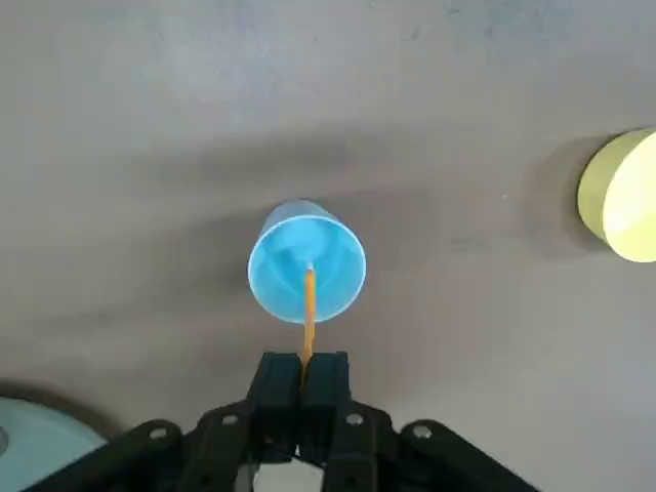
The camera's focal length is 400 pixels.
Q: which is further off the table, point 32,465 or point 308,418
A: It's point 308,418.
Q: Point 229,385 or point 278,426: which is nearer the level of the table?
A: Point 229,385 is lower.
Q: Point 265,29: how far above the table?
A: It's 0.0 cm up.
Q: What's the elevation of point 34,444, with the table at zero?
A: It's 5.4 cm up.
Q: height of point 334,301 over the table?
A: Its height is 7.2 cm.
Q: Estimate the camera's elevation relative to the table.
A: The camera is at 31.5 cm.
